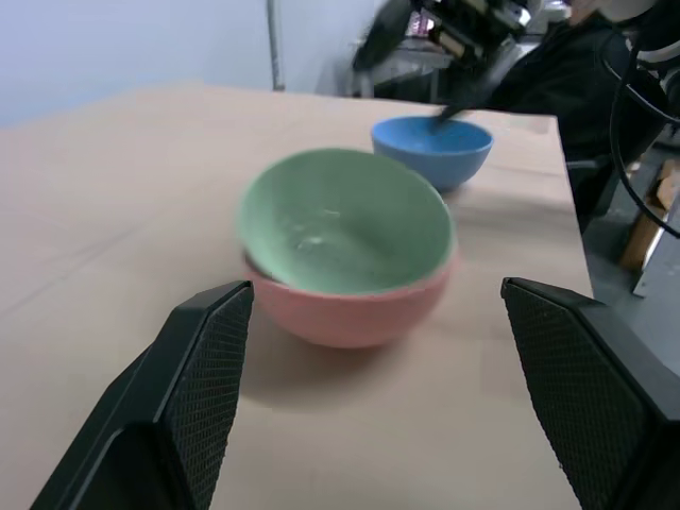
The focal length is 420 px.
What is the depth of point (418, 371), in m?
0.24
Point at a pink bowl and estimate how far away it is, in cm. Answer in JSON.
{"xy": [326, 319], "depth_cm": 20.9}
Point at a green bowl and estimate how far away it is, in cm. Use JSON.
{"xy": [336, 220], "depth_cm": 29.9}
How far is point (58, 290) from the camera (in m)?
0.30
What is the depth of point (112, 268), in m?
0.32
